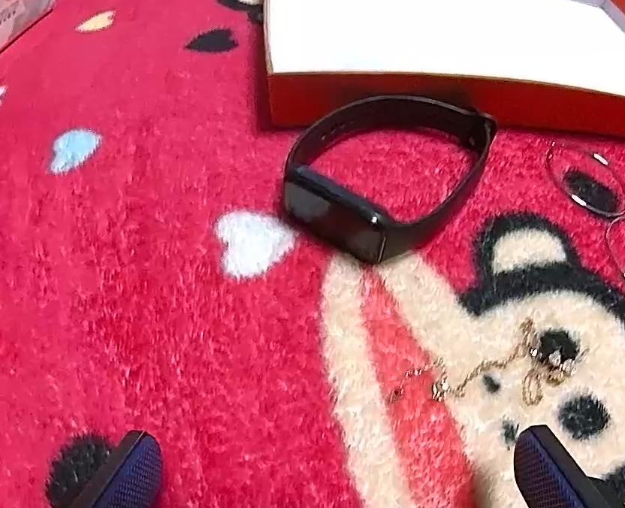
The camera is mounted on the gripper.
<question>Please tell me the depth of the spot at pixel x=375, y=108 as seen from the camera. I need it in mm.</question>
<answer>Approximately 197 millimetres.</answer>
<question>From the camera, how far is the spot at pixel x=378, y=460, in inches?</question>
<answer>5.0 inches or so.</answer>
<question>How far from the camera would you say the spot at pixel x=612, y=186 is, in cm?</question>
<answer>19.7 centimetres or so.</answer>
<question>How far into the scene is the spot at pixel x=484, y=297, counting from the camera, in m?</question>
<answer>That's 0.158 metres.</answer>
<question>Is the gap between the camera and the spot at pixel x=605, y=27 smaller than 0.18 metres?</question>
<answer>no</answer>
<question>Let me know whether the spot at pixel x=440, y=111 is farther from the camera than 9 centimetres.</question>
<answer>yes</answer>
